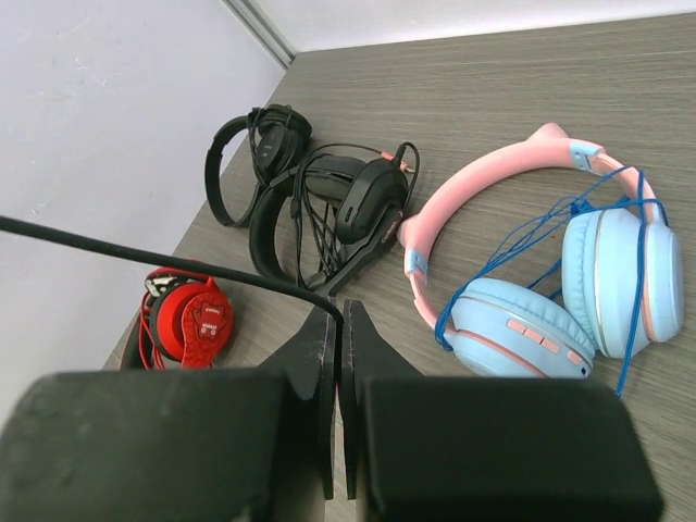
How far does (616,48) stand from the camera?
1.230 ft

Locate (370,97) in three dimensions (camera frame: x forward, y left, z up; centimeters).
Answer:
(54.7, -2.7, 21.0)

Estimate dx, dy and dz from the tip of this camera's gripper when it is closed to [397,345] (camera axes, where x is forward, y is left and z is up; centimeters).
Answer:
(22.0, -4.4, -5.5)

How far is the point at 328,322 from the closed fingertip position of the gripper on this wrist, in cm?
3.2

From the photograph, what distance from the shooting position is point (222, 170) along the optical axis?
0.682m

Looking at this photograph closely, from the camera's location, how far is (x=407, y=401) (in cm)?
3.3

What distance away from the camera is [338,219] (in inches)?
15.10

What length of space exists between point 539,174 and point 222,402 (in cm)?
38.0

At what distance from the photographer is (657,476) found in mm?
238

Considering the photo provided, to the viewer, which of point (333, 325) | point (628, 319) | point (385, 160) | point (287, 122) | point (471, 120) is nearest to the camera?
point (333, 325)

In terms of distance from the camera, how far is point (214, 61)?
68.3 cm

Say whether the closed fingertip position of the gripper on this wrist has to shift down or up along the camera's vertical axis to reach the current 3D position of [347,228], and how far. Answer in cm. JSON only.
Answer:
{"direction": "up", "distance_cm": 4.6}

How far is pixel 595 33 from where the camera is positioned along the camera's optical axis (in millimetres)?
394

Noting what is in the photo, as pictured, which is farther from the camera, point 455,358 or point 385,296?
point 385,296

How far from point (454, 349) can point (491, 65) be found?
325mm

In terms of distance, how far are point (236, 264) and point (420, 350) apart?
0.294m

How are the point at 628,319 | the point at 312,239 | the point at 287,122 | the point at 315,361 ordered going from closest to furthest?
the point at 315,361, the point at 628,319, the point at 312,239, the point at 287,122

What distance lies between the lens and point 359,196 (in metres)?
0.377

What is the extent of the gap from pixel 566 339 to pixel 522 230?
13.3 centimetres

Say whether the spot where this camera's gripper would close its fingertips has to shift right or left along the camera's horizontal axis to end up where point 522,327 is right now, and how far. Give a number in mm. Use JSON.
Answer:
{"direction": "right", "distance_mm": 102}

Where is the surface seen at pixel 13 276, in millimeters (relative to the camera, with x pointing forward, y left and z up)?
(582, 465, -22)

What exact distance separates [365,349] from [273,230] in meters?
0.422

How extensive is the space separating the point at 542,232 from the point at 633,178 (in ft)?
0.255

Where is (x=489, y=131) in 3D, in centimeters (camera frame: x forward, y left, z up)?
(41.4, -13.7, 12.6)

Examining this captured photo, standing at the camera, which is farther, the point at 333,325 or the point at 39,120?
the point at 39,120

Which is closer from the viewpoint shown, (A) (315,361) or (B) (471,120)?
(A) (315,361)

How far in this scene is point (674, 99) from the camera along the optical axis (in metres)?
0.326
